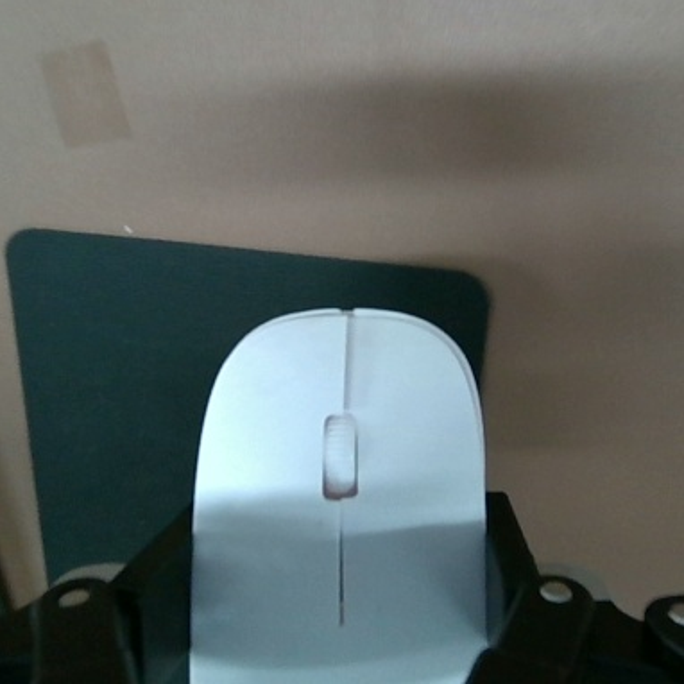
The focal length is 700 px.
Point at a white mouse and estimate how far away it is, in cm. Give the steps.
Pixel: (341, 500)
Endpoints: (194, 496), (484, 496)
Apparent span = 484 − 194 = 290 px
Physical span ≈ 5.9 cm
Depth = focal length × physical span ÷ apparent span = 700 × 5.9 ÷ 290 = 14.2 cm
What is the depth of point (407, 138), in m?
0.208
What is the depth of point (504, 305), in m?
0.222
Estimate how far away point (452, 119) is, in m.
0.205
